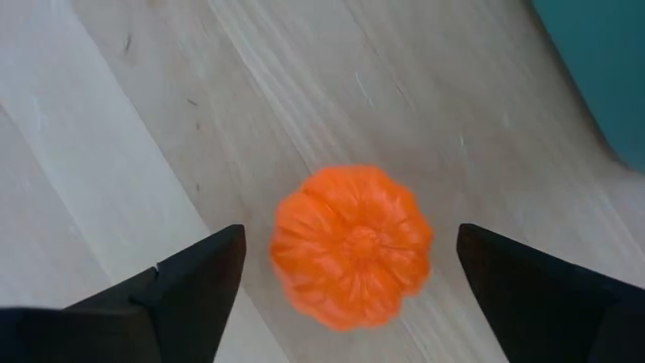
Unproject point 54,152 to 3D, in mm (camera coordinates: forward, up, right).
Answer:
(135, 13, -113)

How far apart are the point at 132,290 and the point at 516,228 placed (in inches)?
5.16

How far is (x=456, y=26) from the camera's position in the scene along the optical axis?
0.419ft

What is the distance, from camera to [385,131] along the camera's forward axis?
13.0 centimetres

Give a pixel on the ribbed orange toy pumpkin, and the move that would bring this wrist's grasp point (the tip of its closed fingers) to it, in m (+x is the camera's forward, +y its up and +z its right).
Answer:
(350, 245), offset (-0.018, 0.002, -0.003)

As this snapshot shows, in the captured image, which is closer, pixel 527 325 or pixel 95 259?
pixel 527 325

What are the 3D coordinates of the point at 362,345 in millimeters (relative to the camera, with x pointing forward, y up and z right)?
(132, -65, 15)

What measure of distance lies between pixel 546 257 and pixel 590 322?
2.1 cm

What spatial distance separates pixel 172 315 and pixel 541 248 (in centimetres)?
13.3

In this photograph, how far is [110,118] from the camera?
0.134 metres

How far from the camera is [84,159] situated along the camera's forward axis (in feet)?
0.441

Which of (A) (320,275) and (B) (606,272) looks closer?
(A) (320,275)

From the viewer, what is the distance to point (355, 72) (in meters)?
0.129

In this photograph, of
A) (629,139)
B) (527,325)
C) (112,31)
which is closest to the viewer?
(527,325)

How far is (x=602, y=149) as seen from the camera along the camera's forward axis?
0.127m

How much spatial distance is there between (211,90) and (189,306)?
3.56 inches

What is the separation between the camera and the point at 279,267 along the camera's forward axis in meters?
0.100

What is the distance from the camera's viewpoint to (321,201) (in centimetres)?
9.4
